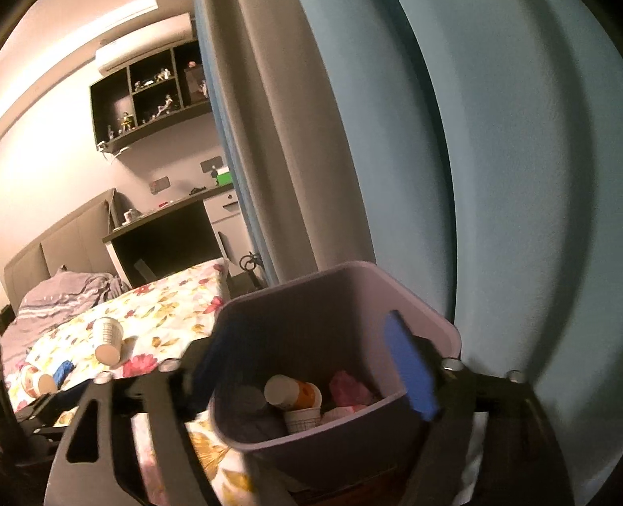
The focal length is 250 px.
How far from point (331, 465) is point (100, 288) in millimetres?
1650

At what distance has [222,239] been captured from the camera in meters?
1.411

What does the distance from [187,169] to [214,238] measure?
741mm

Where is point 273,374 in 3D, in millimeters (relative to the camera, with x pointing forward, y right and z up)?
(371, -62, -201)

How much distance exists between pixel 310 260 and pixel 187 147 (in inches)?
69.35

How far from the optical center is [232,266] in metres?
1.467

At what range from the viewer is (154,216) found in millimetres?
1235

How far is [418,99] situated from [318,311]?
1.021 ft

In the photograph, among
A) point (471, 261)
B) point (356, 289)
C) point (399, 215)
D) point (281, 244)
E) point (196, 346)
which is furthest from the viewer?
point (281, 244)

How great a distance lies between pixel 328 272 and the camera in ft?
1.186

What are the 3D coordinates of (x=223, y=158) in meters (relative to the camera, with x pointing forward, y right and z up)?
(1.780, -0.703, 0.759)

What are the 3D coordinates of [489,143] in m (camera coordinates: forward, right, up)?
(0.093, 0.091, 0.056)

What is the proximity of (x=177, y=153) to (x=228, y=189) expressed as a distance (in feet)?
2.543

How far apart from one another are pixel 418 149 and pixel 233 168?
1.196 meters

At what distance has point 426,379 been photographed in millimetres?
66

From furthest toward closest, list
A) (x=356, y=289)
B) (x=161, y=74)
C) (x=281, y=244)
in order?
(x=161, y=74), (x=281, y=244), (x=356, y=289)

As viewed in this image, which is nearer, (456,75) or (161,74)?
(456,75)

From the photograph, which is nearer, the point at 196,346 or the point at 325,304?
the point at 196,346

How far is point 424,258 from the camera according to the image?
8.55 inches

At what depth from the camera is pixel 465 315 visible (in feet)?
0.528

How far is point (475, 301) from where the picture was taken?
139mm

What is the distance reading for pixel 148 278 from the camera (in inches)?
58.56

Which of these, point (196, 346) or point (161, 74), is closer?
point (196, 346)
